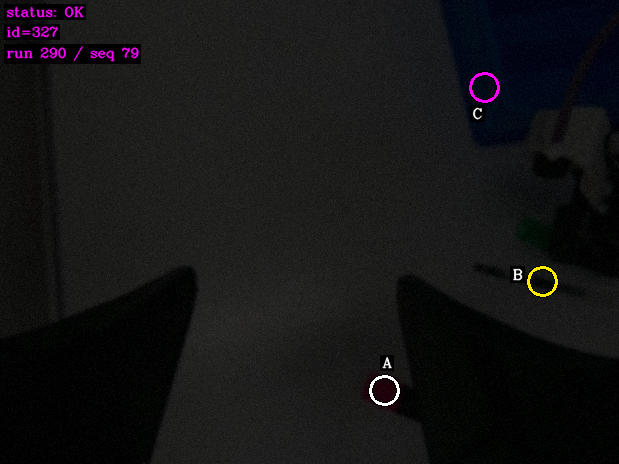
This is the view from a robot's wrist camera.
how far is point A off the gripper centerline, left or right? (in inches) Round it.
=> right: 3
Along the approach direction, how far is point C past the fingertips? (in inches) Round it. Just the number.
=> 11
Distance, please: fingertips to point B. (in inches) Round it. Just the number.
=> 14
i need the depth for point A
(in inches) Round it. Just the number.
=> 14
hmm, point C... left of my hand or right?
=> right
